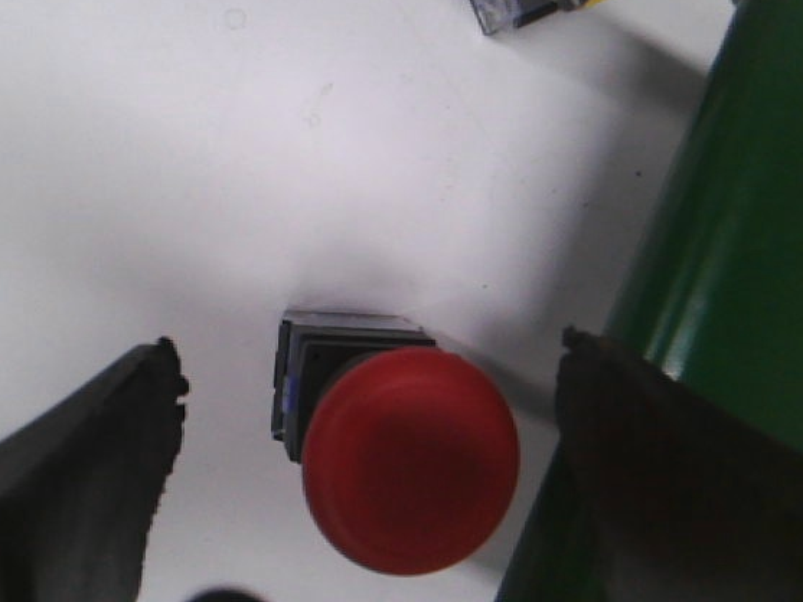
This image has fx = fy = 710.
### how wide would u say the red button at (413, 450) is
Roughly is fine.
Approximately 38 millimetres.

